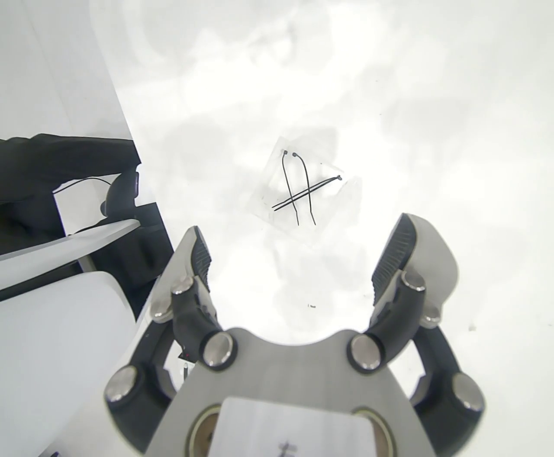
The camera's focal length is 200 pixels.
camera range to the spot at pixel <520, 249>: 0.220 m
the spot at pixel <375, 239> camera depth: 0.249 m
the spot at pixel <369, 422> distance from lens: 0.044 m
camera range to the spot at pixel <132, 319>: 0.337 m
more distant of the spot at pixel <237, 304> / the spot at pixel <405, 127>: The spot at pixel <237, 304>
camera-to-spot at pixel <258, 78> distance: 0.227 m
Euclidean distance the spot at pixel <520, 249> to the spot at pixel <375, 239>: 0.156 m
